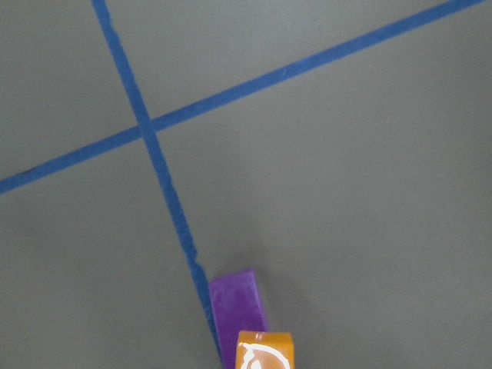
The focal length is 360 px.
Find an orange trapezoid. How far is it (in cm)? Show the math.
Position in the image: (264, 350)
Opposite edges: (236, 349), (294, 349)
Span in pixels = 294 - 236 = 58 px
True span ≈ 3.2 cm
Distance from the camera = focal length × true span / span in pixels = 360 × 3.2 / 58 = 19.9 cm
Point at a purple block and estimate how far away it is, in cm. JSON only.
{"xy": [239, 304], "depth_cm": 22.8}
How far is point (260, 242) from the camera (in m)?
0.25
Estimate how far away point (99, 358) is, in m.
0.25
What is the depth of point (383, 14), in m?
0.26
